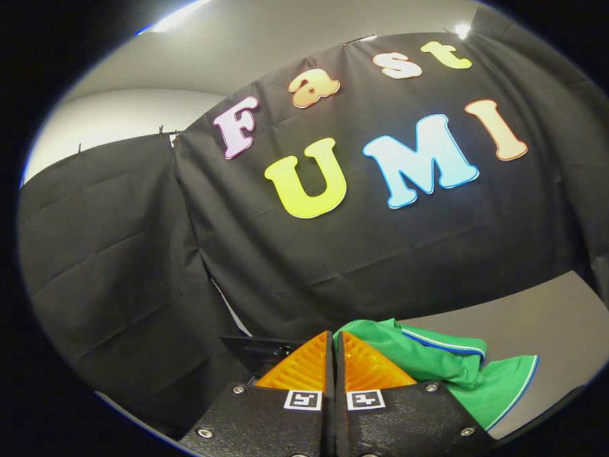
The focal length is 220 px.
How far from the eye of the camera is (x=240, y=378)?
2.620 ft

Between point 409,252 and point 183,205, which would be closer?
point 409,252

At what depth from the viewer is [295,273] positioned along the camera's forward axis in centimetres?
89.4

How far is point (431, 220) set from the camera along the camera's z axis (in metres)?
0.682

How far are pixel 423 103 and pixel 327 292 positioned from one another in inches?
37.17

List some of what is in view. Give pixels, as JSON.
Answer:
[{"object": "green garment", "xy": [441, 362]}]

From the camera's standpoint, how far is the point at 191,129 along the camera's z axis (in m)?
1.075

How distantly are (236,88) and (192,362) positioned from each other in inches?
115.73

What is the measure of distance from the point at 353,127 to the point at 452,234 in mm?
598

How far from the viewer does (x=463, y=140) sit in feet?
1.852

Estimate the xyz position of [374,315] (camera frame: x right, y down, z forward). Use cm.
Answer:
(27.9, 40.8, 80.0)

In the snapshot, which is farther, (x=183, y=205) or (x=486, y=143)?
(x=183, y=205)

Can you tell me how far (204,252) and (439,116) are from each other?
47.05 inches

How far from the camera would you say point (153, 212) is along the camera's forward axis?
910mm

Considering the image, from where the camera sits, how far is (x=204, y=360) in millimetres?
757

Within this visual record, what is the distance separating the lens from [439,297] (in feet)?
2.293

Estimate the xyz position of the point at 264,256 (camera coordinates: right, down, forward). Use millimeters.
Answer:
(-177, 135, 937)

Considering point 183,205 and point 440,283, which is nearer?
point 440,283
